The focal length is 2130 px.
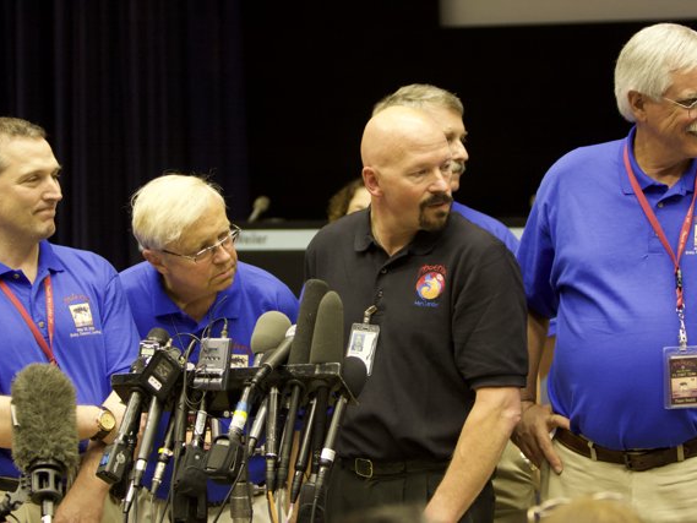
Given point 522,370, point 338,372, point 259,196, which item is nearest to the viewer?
point 338,372

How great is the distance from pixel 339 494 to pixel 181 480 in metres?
1.30

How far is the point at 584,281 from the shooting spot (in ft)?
19.1

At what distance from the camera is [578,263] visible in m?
5.84

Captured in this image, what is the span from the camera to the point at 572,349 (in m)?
5.80

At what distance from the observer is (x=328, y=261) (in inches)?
232

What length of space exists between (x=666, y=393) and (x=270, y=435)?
1490 millimetres

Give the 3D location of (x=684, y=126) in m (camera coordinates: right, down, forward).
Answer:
(0.90, -0.36, 5.70)

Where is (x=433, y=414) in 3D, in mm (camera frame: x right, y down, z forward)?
(217, 393, 5464)

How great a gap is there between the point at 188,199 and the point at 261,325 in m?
1.56

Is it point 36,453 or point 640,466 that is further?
point 640,466

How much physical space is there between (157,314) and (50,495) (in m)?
1.92

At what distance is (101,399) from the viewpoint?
20.3ft

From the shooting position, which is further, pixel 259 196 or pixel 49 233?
pixel 259 196

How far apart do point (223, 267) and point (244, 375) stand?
5.80 feet

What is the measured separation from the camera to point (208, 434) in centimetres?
543

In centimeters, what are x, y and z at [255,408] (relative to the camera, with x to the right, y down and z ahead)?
(-20, 32, 465)

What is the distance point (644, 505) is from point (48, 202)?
1.98 m

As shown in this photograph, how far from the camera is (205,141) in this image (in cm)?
1171

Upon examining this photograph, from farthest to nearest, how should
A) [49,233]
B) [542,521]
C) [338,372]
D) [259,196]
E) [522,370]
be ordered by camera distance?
[259,196], [49,233], [522,370], [338,372], [542,521]

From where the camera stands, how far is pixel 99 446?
6089 mm

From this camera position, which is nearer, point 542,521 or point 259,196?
point 542,521

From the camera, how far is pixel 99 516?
6013 mm
